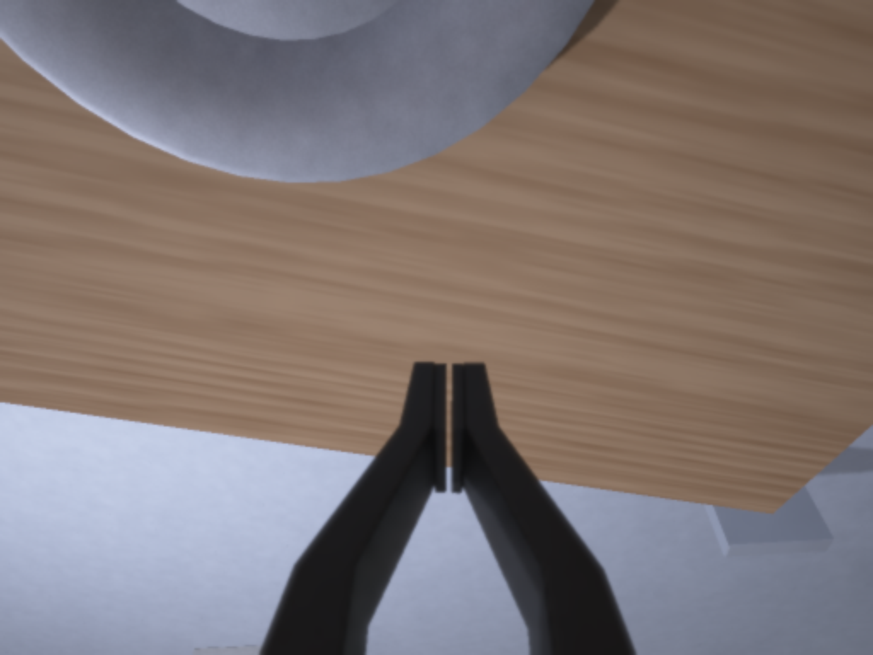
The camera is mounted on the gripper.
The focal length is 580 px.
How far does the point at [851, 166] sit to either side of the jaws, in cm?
Probably 14.4 centimeters to the right.
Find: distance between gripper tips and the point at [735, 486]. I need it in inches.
I'd put it at 11.0 inches.
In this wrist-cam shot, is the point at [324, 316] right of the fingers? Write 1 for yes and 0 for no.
0
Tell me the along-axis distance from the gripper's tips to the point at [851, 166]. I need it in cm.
Approximately 10.9 centimeters.
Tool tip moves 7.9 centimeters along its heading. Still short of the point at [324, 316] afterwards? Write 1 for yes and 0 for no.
1
